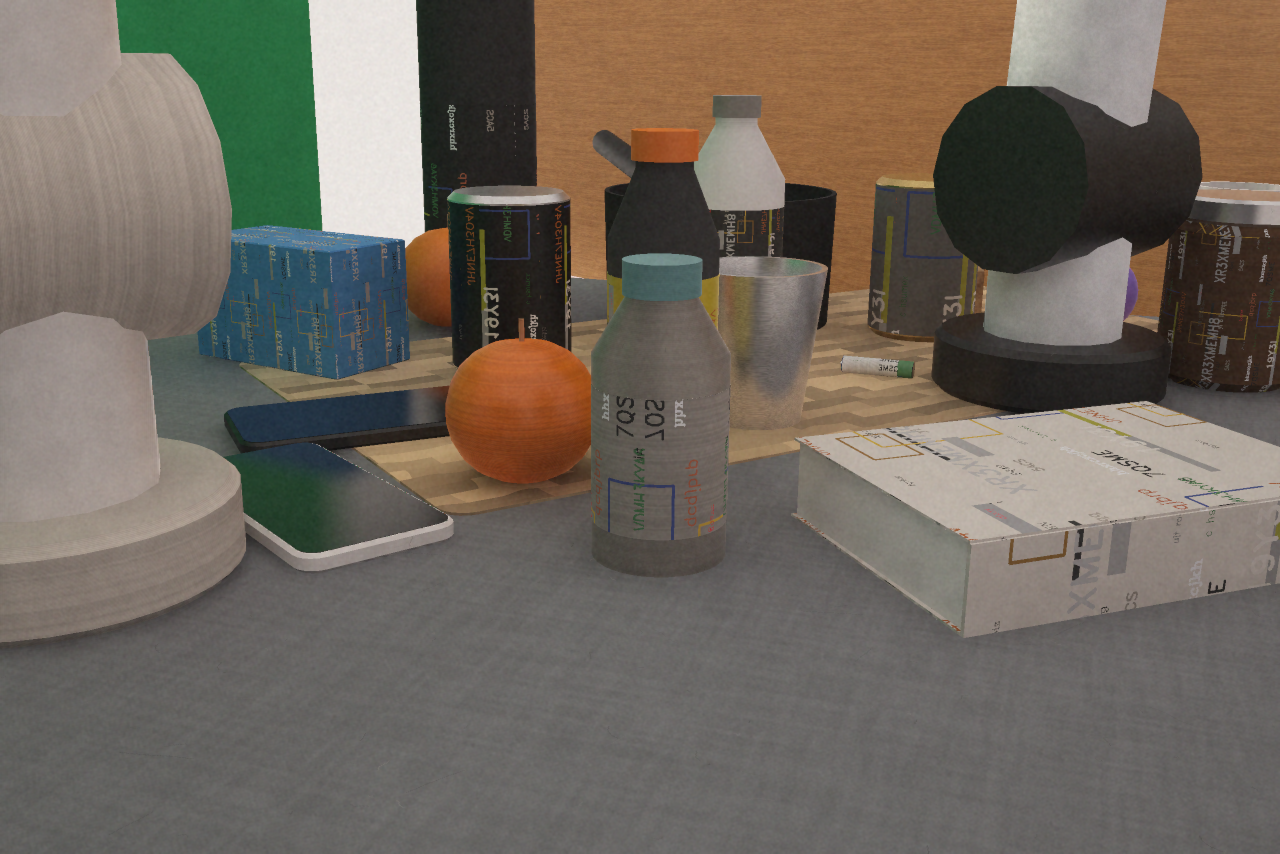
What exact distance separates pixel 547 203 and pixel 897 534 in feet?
1.159

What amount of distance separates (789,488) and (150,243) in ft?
0.963

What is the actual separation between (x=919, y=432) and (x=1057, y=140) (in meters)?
0.214

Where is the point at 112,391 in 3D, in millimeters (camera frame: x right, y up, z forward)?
(-184, 12, 440)

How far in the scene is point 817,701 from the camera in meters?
0.386

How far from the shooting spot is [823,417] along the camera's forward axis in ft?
2.264

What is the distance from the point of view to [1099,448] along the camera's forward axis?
0.523 m

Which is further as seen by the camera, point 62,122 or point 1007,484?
point 1007,484

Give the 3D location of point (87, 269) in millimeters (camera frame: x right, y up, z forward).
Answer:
(-181, 52, 414)

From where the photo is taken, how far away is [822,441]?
52.9 centimetres

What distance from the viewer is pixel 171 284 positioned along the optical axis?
437 millimetres

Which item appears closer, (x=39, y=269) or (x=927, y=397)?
(x=39, y=269)

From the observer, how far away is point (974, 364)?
0.710m

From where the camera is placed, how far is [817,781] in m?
0.343

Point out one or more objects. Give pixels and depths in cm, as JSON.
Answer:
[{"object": "box", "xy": [312, 302], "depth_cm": 75.6}]

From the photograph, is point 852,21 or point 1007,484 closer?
point 1007,484

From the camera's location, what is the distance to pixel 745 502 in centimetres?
56.0

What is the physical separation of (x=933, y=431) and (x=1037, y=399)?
0.570 ft
